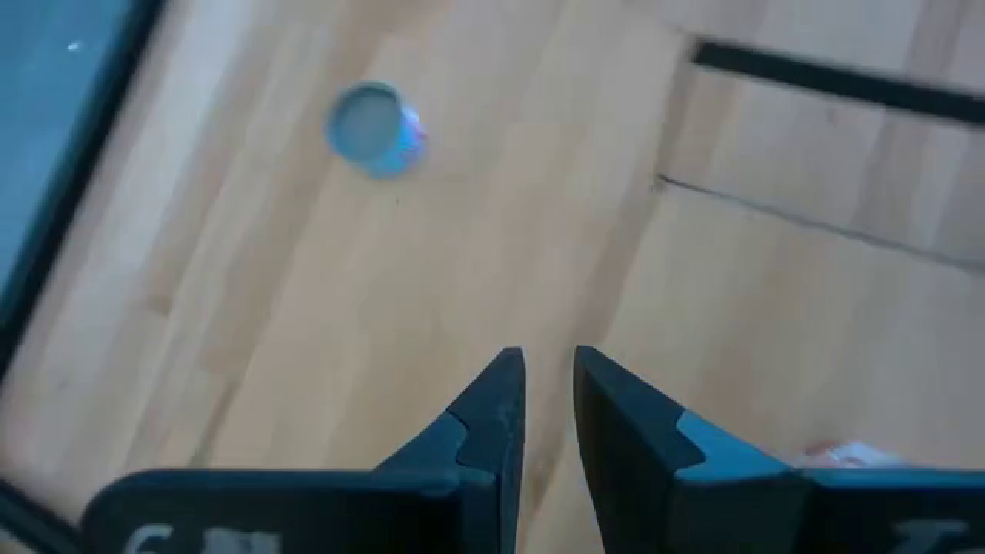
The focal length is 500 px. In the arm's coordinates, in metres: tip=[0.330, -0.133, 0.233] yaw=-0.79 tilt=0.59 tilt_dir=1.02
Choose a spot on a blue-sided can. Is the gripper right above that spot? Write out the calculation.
Blue-sided can: at (374, 130)
Where the gripper would land: (568, 385)
Offset right in the image ≈ -0.140 m
Offset up in the image ≈ 0.191 m
Image right, in the arm's axes = (cos(yaw), sin(yaw)) = (cos(-0.79), sin(-0.79)) = (0.704, -0.710)
Image up, in the arm's axes = (-sin(yaw), cos(yaw)) = (0.710, 0.704)
Move = offset right × image right + offset up × image up = -0.140 × (0.704, -0.710) + 0.191 × (0.710, 0.704) = (0.037, 0.234) m
Goal = tip + move = (0.330, -0.133) + (0.037, 0.234) = (0.367, 0.101) m
Distance to move = √(0.037² + 0.234²) = 0.237 m
Lined up (within 0.02 m)? 0.237 ≥ 0.02, so no
